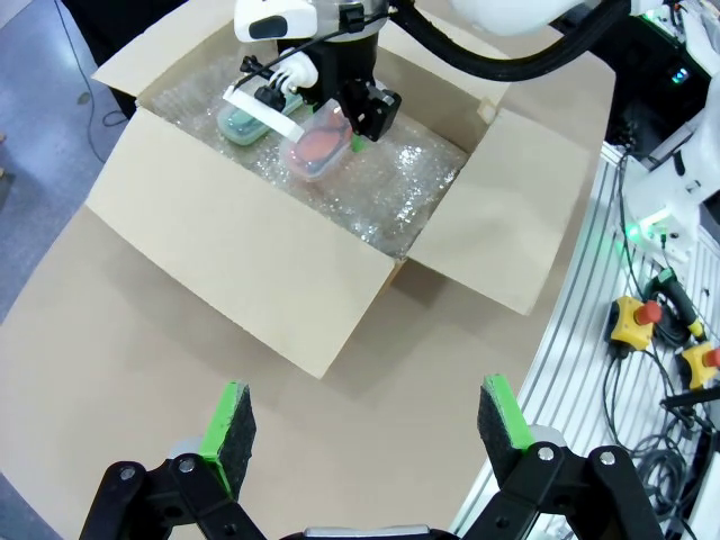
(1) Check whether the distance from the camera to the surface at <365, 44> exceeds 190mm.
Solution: yes
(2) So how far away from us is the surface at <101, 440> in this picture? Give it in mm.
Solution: It's 368mm away.
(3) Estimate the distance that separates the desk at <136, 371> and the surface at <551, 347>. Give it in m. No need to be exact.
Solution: 0.62m
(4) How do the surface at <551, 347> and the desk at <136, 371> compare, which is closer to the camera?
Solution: The nearer one is the desk at <136, 371>.
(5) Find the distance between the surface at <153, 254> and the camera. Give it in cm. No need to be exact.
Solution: 38cm.
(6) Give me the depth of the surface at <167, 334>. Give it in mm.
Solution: Somewhere near 419mm.
